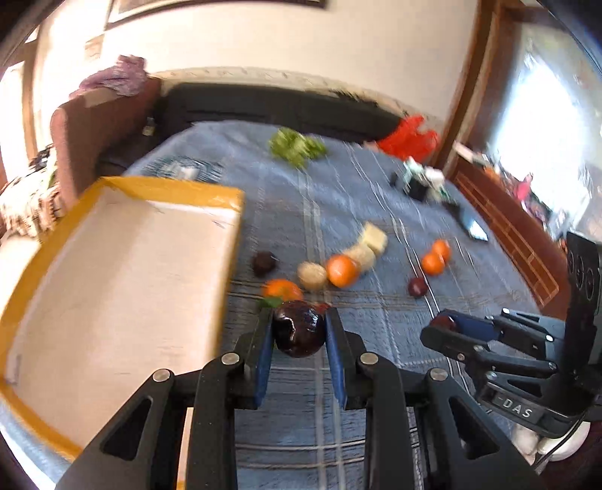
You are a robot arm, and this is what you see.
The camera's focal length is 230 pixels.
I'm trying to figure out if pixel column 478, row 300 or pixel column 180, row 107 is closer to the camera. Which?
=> pixel column 478, row 300
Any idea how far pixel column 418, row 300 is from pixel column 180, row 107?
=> around 1715 mm
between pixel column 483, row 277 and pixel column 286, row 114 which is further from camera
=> pixel column 286, row 114
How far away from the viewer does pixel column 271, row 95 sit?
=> around 1247 mm
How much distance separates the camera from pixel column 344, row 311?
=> around 224 mm
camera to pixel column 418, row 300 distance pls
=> around 252 mm
